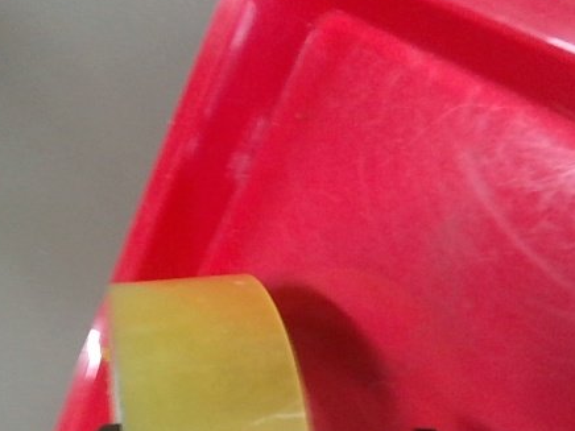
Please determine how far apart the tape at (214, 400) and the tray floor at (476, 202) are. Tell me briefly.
Roughly 0.103 m in a straight line.

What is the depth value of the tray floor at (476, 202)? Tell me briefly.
I'd say 0.165 m.

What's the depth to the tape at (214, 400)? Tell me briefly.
The tape at (214, 400) sits about 0.147 m away.

